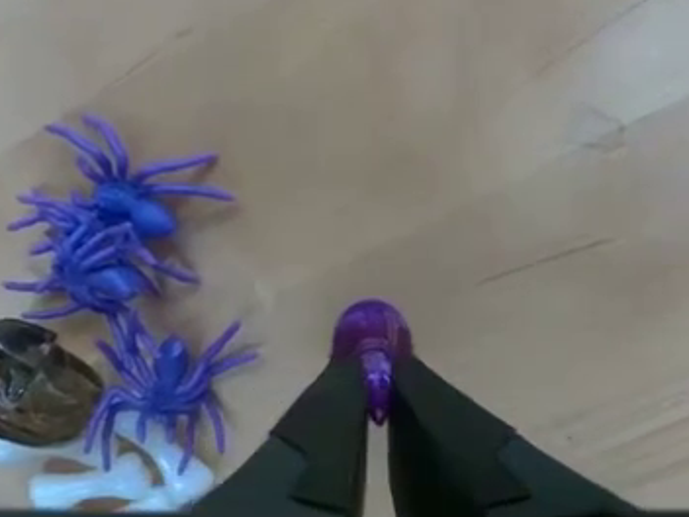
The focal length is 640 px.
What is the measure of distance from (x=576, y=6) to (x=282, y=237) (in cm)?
6.0

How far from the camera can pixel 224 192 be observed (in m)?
0.108

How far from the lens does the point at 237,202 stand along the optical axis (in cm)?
11.0

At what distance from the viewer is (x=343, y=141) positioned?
107mm

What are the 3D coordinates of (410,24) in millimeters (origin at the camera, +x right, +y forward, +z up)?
(10, 102, 37)

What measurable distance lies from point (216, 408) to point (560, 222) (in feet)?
0.235

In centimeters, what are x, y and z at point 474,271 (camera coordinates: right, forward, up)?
(2.3, 11.3, -0.2)

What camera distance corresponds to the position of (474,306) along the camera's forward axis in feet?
0.378

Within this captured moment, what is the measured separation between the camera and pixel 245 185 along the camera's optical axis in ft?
0.357

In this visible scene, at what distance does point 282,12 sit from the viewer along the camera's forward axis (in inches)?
3.98

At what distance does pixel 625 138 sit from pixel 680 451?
63mm

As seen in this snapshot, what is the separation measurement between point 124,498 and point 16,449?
0.079ft

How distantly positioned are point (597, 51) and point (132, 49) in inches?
2.94

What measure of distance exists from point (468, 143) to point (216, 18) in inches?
1.80

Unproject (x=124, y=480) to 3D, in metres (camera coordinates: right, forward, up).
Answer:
(-0.043, 0.121, -0.044)

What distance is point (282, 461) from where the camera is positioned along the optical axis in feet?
0.218

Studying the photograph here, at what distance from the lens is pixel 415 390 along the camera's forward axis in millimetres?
87

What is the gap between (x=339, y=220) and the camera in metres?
0.111
